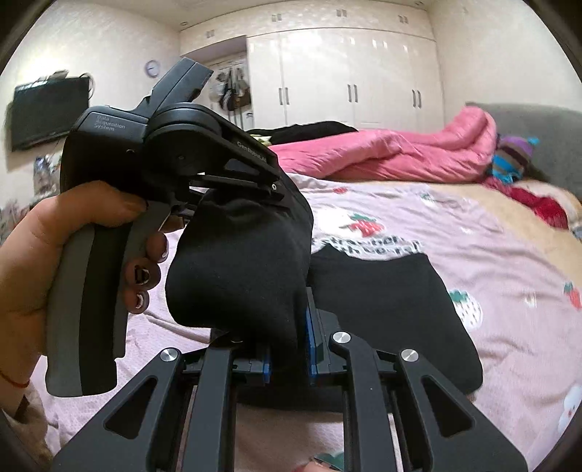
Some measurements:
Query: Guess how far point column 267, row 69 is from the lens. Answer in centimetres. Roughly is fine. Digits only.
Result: 210
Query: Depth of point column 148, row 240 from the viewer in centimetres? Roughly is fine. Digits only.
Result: 10
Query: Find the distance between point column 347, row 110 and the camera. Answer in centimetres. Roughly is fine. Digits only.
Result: 223
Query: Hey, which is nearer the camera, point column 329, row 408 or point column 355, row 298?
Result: point column 329, row 408
